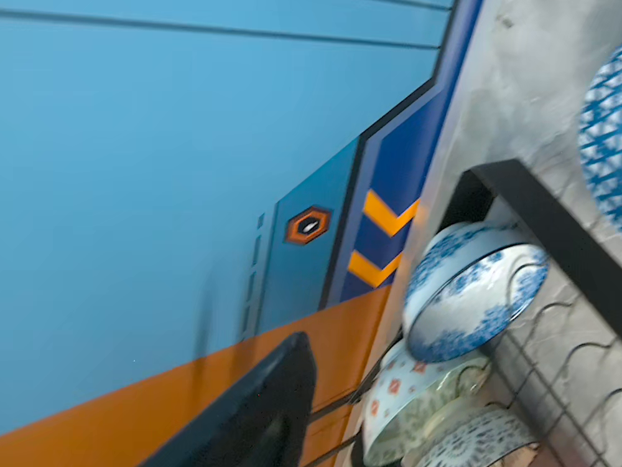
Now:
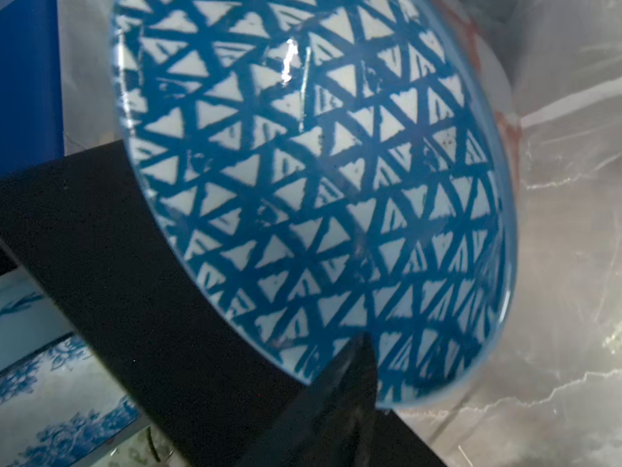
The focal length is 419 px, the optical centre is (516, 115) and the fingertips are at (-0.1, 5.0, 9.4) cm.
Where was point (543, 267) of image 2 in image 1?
out of view
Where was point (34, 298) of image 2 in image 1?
[481, 230]
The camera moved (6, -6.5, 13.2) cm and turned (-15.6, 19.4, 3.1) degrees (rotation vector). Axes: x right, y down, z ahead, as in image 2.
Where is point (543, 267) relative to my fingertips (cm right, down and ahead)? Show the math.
Same point in image 1: out of view, so can't triangulate
Depth ~ 14.7 cm
Right of the camera ~ 1.0 cm
Down from the camera ~ 5.0 cm
Offset = (right, down, depth) - fingertips = (1.0, 5.0, 14.7) - (-0.1, 5.0, 9.4) = (1.1, 0.0, 5.3) cm
Between the fingers? no
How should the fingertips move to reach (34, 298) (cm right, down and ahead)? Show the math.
Same point in image 1: (481, 230)
Lens distortion: small
With the camera's turn undone = (481, 230) rotated by (15.6, -19.4, -3.1) degrees = (335, 123)
Shift in x = 335 - 34 = 301 px
Pixels from centre = 335 - 516 = -181 px
Depth = (focal length * move right - pixels from centre * move ahead) / shift = (419 * 6 - (-181) * 13.2) / 301 = (2514 - (-2389.2)) / 301 = 4903.2 / 301 = 16.3 cm
Right of the camera ~ -18.8 cm
Down from the camera ~ 6.7 cm
Offset = (right, down, depth) - fingertips = (-18.8, 6.7, 16.3) - (-0.1, 5.0, 9.4) = (-18.7, 1.7, 6.9) cm
Between the fingers? no
